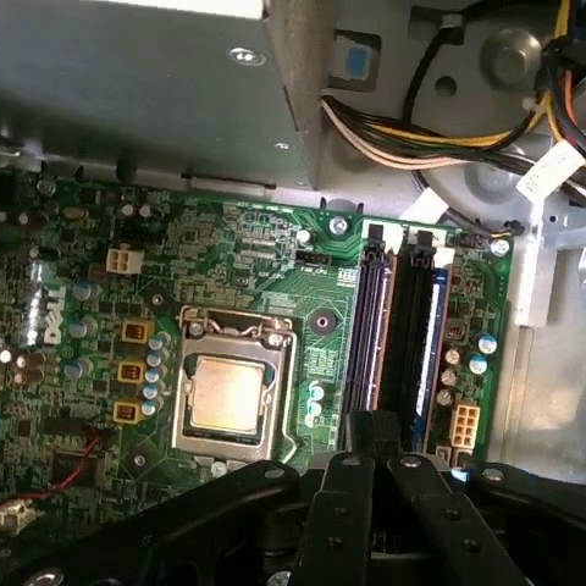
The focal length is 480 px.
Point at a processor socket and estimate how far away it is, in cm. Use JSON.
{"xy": [237, 372], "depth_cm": 21.3}
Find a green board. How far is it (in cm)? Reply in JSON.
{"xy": [220, 253], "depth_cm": 21.6}
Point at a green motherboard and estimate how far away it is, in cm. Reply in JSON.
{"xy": [177, 329], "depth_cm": 21.6}
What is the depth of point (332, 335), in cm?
21.7
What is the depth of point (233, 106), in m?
0.12
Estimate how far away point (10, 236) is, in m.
0.21
